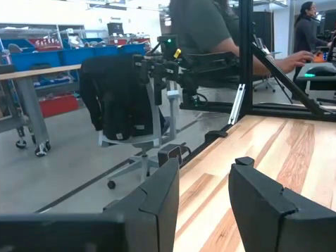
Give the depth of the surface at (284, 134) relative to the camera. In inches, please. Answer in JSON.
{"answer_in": 23.2}

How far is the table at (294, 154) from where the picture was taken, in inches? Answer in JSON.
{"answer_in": 19.2}

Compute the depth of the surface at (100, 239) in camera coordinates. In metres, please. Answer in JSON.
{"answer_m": 0.036}

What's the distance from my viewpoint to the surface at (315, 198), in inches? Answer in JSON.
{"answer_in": 13.7}

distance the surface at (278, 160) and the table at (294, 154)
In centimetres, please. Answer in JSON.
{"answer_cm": 4.9}

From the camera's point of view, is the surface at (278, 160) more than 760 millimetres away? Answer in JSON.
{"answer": false}

